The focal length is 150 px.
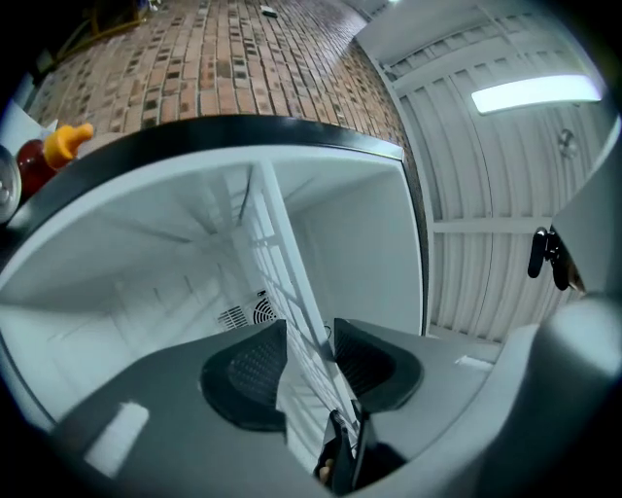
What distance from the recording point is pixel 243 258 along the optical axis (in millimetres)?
236

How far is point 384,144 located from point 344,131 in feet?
0.189

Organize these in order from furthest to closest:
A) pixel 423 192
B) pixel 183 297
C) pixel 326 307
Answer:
pixel 423 192 → pixel 326 307 → pixel 183 297

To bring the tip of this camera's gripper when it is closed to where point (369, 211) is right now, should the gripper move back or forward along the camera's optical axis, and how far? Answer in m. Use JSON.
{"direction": "forward", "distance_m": 0.063}

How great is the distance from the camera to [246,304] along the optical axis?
237 mm

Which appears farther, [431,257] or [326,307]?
[431,257]

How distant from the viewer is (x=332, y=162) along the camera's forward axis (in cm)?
9.0

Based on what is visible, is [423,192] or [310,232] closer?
[310,232]

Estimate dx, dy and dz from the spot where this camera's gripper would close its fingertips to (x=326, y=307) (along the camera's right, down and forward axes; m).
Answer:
(0.026, 0.082, 0.204)

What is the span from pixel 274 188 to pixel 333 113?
0.734m

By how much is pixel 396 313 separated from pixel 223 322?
0.926ft

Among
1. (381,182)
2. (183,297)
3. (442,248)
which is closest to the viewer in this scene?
(381,182)

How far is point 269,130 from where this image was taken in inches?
2.39

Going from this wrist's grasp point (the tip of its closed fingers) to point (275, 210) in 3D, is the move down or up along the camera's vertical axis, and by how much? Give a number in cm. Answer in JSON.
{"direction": "up", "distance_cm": 7.1}

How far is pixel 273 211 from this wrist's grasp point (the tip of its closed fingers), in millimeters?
86

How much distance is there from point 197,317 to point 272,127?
27.9 centimetres

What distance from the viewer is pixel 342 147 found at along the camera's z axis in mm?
87

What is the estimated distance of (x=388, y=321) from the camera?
0.660ft

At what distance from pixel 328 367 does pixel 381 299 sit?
14.7cm

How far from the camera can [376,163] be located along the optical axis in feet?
0.367

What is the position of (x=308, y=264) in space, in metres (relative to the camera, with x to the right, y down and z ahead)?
(-0.004, 0.034, 0.297)

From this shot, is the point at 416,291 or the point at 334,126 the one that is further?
the point at 416,291

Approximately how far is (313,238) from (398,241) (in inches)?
6.06

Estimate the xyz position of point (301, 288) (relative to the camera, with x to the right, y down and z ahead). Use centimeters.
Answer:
(-0.5, 2.1, 7.3)

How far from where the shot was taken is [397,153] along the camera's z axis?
0.427 feet

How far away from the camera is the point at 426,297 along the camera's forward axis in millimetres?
167

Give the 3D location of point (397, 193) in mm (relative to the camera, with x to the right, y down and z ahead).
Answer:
(96, -61, 143)
